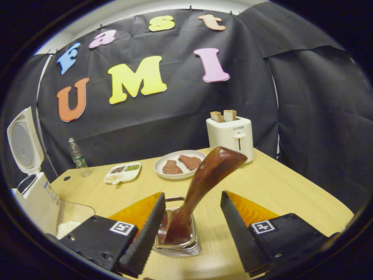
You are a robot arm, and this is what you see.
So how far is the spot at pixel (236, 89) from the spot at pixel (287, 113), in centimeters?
39.7
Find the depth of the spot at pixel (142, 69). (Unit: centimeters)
63.8
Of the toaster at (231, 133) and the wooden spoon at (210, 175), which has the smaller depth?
wooden spoon
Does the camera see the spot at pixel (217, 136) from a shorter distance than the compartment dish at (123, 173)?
yep
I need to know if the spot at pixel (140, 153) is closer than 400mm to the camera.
nope
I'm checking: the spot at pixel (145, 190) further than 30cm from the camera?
yep
